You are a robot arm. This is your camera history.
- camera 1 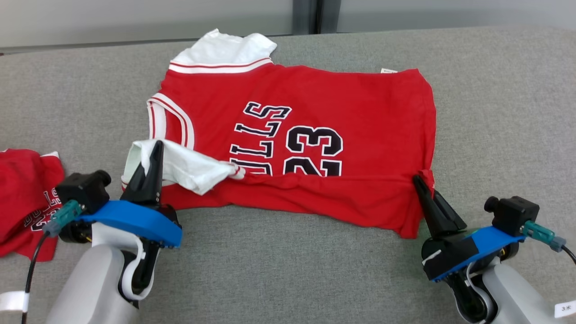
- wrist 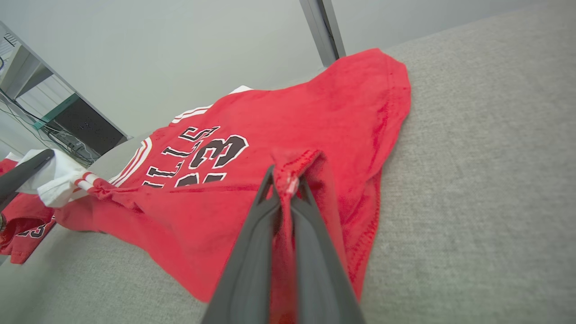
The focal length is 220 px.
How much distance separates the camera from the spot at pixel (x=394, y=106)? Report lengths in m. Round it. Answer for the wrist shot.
Looking through the camera, the spot at pixel (x=394, y=106) is about 0.17 m away.
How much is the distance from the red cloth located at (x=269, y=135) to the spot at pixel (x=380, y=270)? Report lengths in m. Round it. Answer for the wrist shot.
The vector from the red cloth located at (x=269, y=135) to the spot at pixel (x=380, y=270) has a length of 0.15 m.
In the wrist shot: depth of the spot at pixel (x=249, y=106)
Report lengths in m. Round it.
The spot at pixel (x=249, y=106) is at a depth of 0.28 m.
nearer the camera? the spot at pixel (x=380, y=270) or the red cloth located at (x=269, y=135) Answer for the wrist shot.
Of the spot at pixel (x=380, y=270) and the red cloth located at (x=269, y=135), the shallower in depth is the spot at pixel (x=380, y=270).
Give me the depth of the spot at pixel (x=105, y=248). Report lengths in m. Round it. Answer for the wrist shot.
Relative to the camera, the spot at pixel (x=105, y=248) sits at a depth of 0.22 m.
